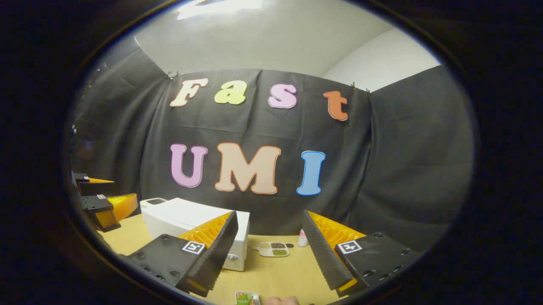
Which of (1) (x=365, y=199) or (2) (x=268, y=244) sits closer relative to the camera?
(2) (x=268, y=244)

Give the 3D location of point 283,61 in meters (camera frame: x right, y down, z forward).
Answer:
(0.179, -1.703, 1.657)

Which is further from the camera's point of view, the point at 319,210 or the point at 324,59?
the point at 324,59

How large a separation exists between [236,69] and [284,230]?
1.39 m

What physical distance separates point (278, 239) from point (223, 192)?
1.556ft

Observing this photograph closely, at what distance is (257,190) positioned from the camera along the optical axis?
748mm

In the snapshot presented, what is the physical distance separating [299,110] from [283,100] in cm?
13.4

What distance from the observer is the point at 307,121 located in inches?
32.23

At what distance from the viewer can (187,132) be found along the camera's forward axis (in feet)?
2.43

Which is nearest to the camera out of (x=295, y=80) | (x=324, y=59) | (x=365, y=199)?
(x=365, y=199)

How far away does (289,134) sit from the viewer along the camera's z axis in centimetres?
80.2

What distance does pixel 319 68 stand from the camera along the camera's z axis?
1.77 m

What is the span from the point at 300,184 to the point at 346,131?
0.52 metres

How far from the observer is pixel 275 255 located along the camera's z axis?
0.50m

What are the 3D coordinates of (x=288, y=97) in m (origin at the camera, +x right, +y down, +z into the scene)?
(0.108, -0.449, 0.842)

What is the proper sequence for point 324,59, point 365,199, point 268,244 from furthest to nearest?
point 324,59, point 365,199, point 268,244

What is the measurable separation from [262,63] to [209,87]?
1457mm

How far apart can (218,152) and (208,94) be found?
0.49m

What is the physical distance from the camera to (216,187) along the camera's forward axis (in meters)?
0.73

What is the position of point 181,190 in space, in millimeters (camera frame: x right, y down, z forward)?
(-578, 258, 694)

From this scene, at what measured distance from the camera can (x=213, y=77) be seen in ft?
2.71

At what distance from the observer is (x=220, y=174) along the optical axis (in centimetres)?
74.2
